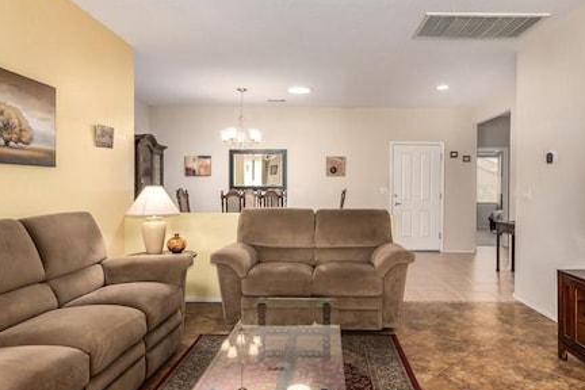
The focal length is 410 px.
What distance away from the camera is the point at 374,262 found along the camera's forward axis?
3559 millimetres

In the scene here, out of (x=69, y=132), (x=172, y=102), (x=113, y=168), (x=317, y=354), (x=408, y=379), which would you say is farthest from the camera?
(x=172, y=102)

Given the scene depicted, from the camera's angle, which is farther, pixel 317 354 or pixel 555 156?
pixel 555 156

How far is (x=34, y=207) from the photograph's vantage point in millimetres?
2862

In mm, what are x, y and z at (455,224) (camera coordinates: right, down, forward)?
(2994, 530, 7291)

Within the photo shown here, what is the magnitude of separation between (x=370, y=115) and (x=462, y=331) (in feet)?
15.6

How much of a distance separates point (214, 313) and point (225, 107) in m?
4.40

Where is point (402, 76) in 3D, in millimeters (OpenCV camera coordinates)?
(1421, -1515, 5127)

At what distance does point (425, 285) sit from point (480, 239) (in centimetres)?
495

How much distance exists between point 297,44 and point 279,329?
274 centimetres

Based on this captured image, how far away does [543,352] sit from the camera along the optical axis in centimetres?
285

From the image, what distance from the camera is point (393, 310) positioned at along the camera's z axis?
3.33 m

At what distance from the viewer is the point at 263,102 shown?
6882 millimetres

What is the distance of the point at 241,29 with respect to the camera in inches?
144

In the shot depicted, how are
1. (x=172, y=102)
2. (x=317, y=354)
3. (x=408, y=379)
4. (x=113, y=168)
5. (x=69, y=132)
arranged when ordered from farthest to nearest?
(x=172, y=102), (x=113, y=168), (x=69, y=132), (x=408, y=379), (x=317, y=354)

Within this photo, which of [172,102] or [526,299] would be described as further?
[172,102]

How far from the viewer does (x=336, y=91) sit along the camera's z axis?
6.00 m

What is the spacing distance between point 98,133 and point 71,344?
7.17 ft

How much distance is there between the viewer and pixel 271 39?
12.8 ft

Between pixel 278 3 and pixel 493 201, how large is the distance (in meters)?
9.96

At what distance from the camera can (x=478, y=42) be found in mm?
3881

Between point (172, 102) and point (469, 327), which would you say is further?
point (172, 102)

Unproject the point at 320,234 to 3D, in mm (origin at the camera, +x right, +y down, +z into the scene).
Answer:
(277, 382, 3927)
